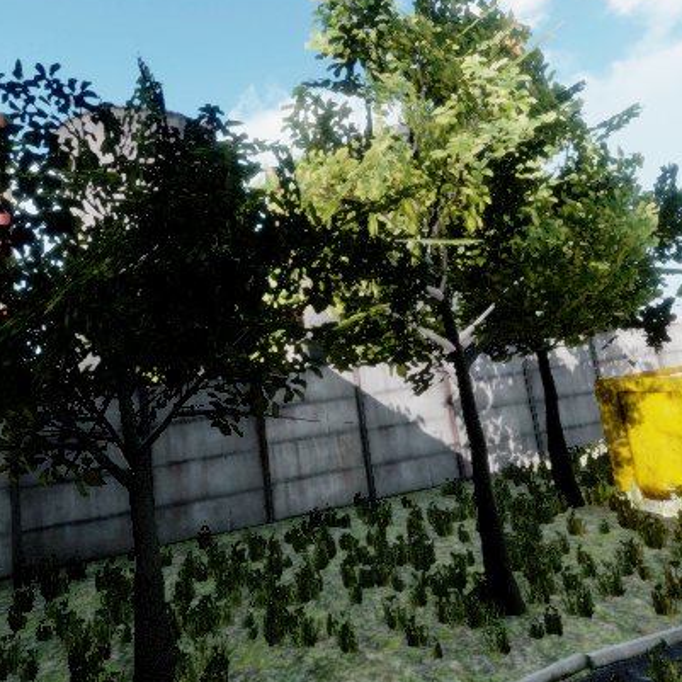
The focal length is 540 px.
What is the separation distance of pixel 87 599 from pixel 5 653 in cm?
256

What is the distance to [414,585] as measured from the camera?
894 centimetres

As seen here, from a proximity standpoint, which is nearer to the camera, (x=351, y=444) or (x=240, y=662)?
(x=240, y=662)

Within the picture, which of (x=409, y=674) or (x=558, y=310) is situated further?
(x=558, y=310)

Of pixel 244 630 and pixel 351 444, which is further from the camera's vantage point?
pixel 351 444

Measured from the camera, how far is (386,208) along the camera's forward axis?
5.73m

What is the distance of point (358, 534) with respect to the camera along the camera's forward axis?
1272 centimetres

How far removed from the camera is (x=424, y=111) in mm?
7438

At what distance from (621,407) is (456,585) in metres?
6.43

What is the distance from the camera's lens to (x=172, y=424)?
13461 millimetres

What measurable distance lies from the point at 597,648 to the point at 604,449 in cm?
1204

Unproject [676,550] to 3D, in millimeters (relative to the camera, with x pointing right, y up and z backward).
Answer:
(5307, -3250, -9837)

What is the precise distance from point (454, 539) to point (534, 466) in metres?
6.06

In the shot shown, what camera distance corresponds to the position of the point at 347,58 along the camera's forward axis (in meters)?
7.96

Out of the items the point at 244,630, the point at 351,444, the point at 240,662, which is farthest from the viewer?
the point at 351,444

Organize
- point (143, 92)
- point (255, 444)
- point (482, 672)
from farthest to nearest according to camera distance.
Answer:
point (255, 444)
point (482, 672)
point (143, 92)

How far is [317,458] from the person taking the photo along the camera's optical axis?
15030 millimetres

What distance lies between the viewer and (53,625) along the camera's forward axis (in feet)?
30.8

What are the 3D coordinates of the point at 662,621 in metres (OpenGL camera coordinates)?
(4.03, -3.48, -7.89)

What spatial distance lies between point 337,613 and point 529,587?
2851 mm

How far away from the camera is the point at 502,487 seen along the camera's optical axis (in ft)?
51.4

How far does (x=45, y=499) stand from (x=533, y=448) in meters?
13.7

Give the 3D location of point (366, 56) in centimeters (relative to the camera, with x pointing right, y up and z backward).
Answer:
(42, 489, -886)
